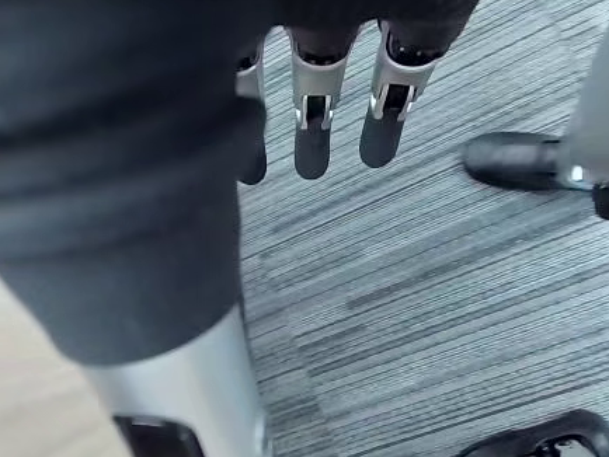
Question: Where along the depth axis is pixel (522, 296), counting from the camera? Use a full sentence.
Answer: The camera sees pixel (522, 296) at a depth of 568mm.

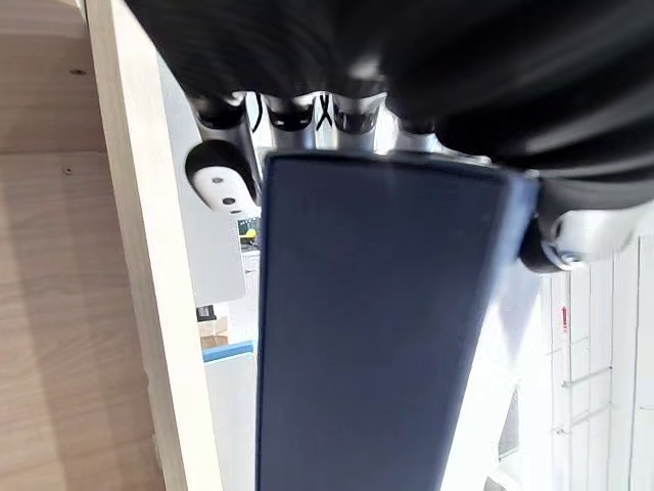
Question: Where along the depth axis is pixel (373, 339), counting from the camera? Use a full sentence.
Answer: The camera sees pixel (373, 339) at a depth of 79mm.

